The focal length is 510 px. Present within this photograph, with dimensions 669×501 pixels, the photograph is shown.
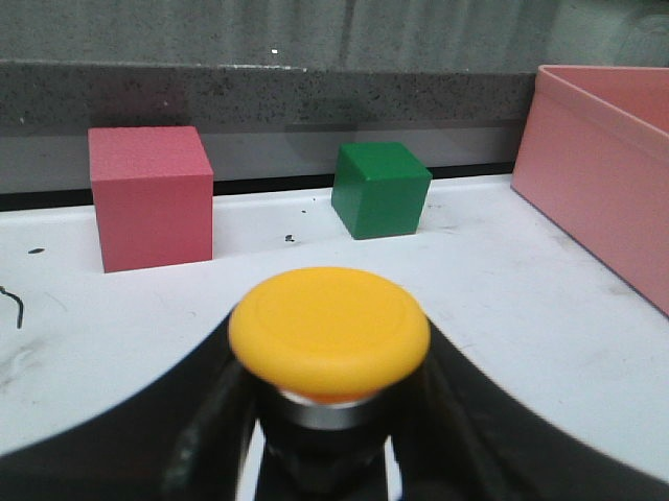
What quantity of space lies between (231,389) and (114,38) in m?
0.314

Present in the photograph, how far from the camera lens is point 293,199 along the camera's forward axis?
376 mm

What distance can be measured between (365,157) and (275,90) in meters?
0.073

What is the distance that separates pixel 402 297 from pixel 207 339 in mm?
37

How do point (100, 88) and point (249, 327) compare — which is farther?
point (100, 88)

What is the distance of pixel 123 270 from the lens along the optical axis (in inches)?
11.37

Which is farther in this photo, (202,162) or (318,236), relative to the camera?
(318,236)

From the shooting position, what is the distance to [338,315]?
3.60 inches

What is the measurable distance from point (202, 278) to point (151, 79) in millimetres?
120

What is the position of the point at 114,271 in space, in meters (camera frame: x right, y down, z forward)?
(-0.123, 0.025, 0.287)

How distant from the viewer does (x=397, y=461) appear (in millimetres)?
95

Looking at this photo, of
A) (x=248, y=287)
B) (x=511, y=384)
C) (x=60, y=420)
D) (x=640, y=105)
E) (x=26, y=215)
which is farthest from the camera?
(x=640, y=105)

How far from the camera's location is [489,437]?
65mm

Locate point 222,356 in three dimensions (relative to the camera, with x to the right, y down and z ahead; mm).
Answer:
(-19, 22, 86)

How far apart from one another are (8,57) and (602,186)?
370 millimetres

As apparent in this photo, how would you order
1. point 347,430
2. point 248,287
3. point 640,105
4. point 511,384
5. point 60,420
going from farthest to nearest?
point 640,105 → point 248,287 → point 511,384 → point 60,420 → point 347,430

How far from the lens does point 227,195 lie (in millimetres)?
367

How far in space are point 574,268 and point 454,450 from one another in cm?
32.3

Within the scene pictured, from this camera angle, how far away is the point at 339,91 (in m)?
0.351

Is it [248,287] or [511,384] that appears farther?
[248,287]

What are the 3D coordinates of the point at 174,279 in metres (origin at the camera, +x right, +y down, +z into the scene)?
(-0.091, 0.029, 0.290)

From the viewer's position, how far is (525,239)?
379mm

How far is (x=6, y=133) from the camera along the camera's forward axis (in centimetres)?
29.6
